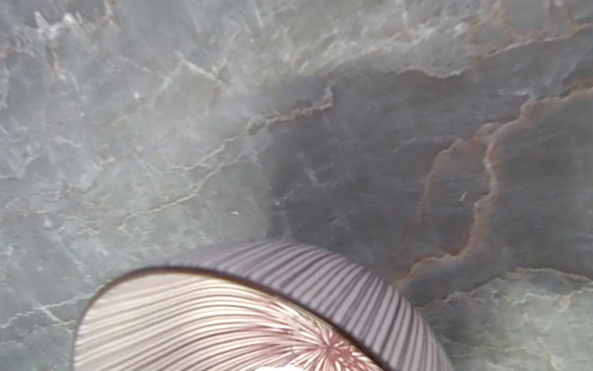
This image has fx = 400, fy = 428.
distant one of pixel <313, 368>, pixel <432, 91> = pixel <313, 368>
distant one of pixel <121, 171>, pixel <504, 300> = pixel <121, 171>
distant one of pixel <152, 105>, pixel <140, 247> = pixel <140, 247>
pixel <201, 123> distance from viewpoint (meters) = 0.155
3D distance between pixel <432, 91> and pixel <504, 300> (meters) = 0.066
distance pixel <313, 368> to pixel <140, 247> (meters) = 0.090
